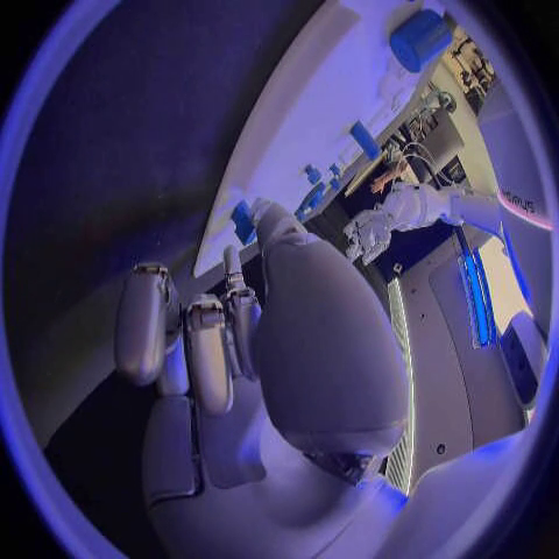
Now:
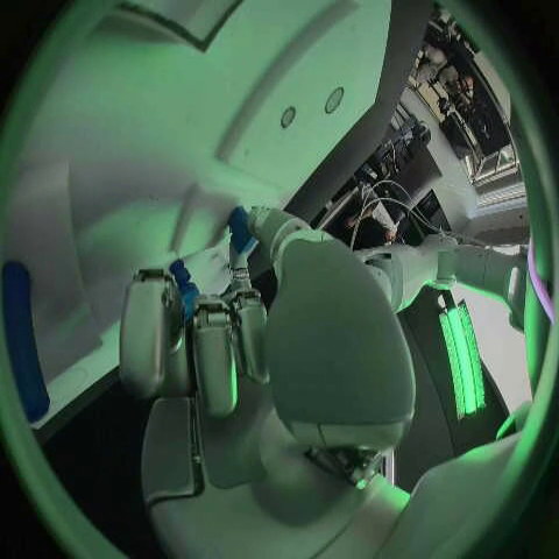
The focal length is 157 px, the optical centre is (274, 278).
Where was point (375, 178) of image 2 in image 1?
[404, 141]
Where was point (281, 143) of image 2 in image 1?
[379, 124]
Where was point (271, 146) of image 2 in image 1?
[377, 125]
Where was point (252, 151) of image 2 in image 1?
[374, 126]
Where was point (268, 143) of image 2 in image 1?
[377, 124]
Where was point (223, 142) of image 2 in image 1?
[370, 122]
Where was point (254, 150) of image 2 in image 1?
[374, 126]
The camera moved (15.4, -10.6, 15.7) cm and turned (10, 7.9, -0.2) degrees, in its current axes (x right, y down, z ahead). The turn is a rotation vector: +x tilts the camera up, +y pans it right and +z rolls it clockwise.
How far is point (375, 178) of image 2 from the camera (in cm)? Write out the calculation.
Same point in image 1: (404, 141)
Lens distortion: too large to triangulate
Estimated depth ≈ 51.8 cm
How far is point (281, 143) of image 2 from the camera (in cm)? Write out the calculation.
Same point in image 1: (379, 124)
Lens distortion: too large to triangulate
Estimated depth ≈ 9.7 cm
